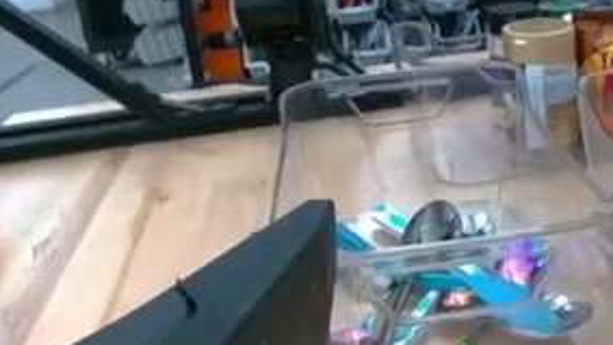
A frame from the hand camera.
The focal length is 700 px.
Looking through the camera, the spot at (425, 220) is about 446 millimeters away.
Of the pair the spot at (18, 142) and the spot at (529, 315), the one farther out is the spot at (18, 142).
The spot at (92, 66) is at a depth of 739 millimeters.
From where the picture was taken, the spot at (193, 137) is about 765 millimeters away.
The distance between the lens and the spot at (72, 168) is 736 millimeters.
